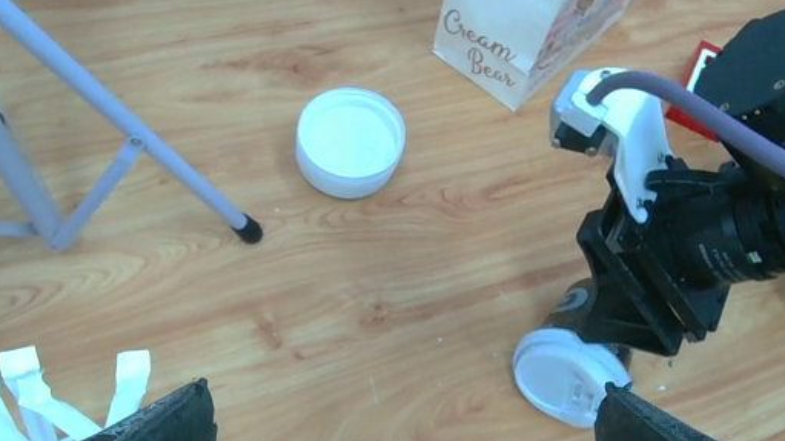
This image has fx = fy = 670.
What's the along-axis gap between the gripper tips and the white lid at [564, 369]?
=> about 7.7 in
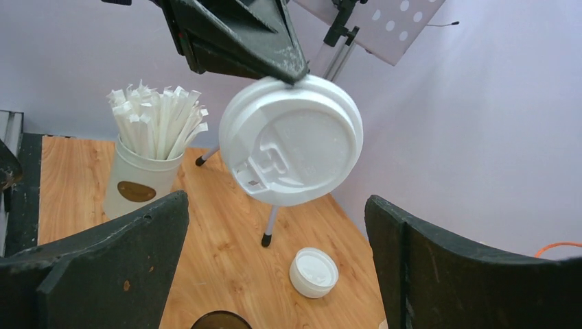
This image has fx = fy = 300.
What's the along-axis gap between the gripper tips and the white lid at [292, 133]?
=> about 1.5 in
